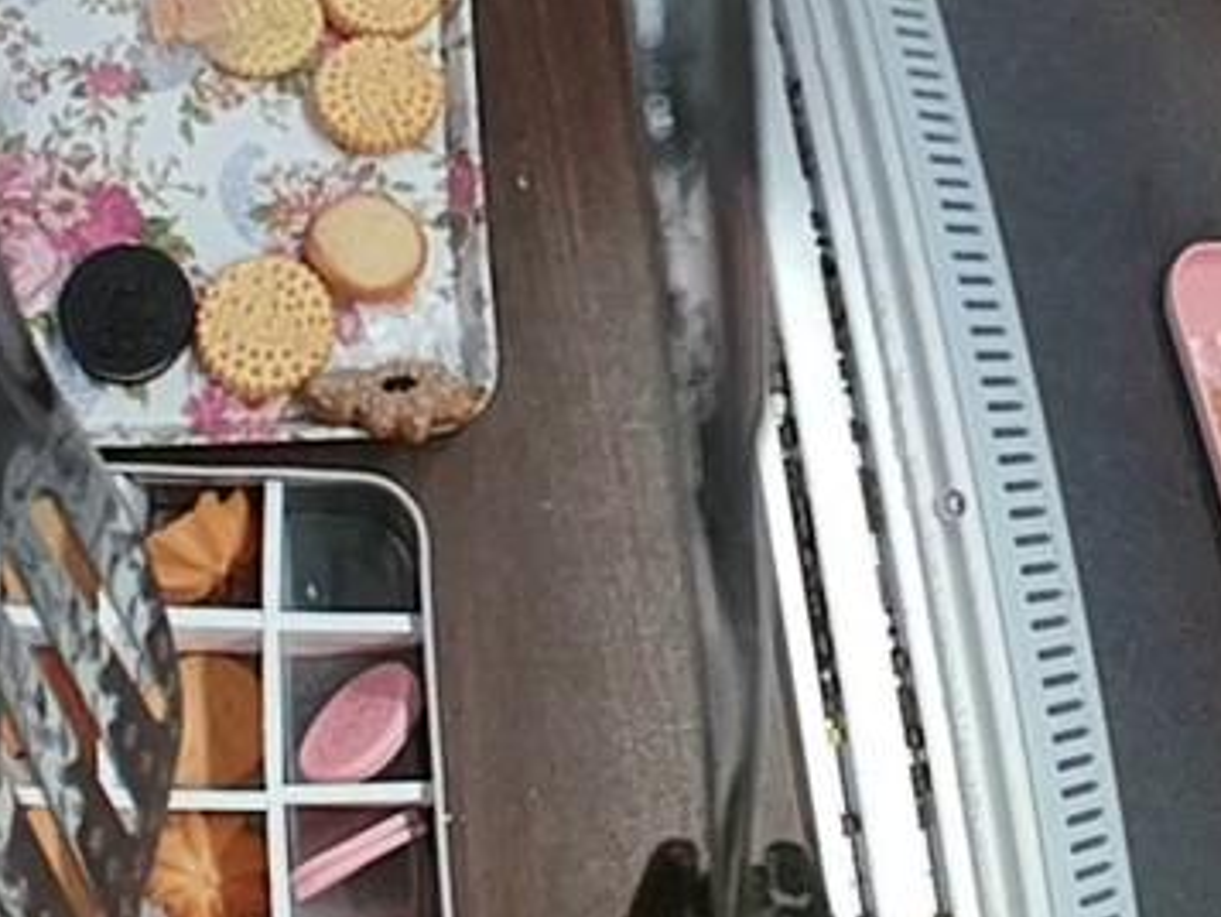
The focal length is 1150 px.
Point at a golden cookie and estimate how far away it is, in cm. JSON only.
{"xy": [381, 94], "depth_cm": 40.1}
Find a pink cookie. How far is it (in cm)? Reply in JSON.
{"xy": [364, 723], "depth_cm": 29.5}
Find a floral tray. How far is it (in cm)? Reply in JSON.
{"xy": [121, 135], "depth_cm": 37.0}
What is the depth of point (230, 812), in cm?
29.5
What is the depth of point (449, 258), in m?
0.397
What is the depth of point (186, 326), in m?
0.344
